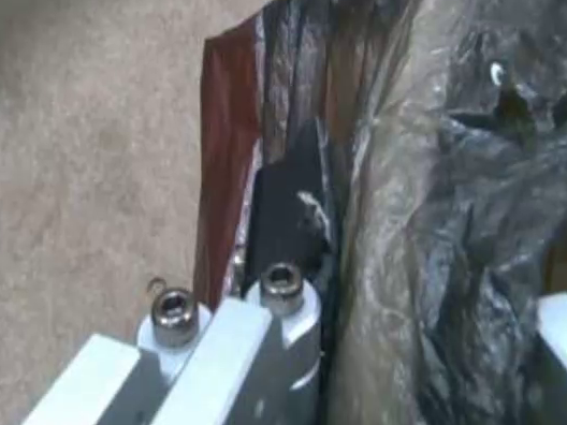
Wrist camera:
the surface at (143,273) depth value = 42 cm.
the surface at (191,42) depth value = 51 cm.
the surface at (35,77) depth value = 46 cm.
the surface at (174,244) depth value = 43 cm.
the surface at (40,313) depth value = 39 cm.
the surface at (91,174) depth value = 44 cm.
